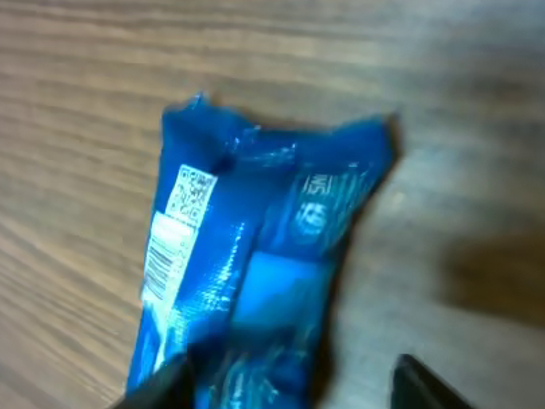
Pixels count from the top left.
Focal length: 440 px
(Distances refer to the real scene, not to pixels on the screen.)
Q: Please compute the straight-line distance between the spot at pixel (98, 54) and the spot at pixel (108, 292). A rough figure will do.
A: 8cm
Q: How far away does the spot at pixel (217, 4) sit from the point where this was shot? A rough figure will do.
A: 12cm
Q: The spot at pixel (81, 0) to the spot at pixel (244, 265), how far? A rough figure will do.
A: 10cm
